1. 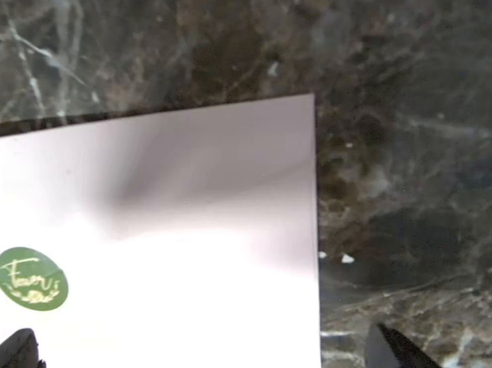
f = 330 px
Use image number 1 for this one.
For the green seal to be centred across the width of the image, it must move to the right.
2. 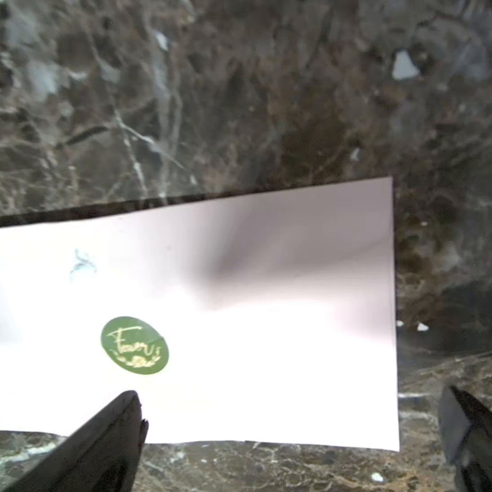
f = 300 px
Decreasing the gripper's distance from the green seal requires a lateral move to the left.
